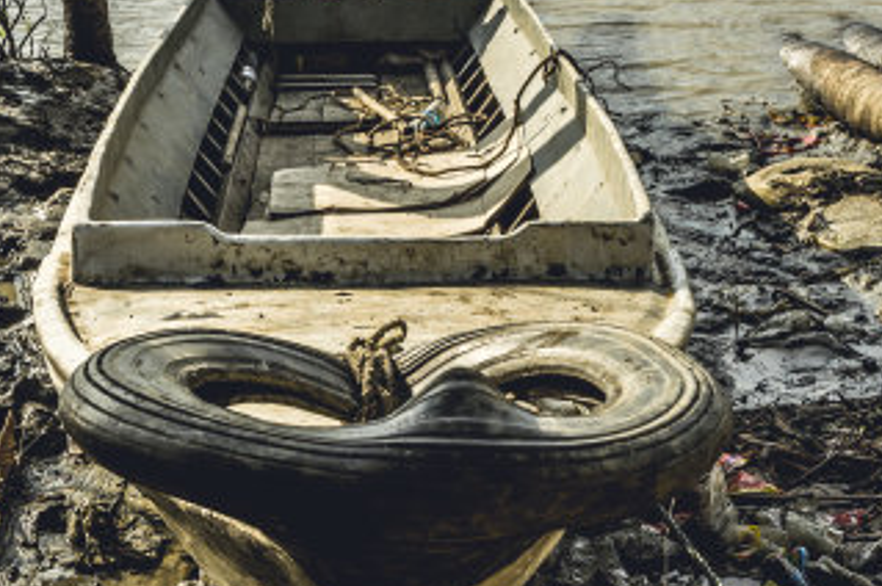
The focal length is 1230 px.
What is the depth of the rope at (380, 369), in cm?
355.4
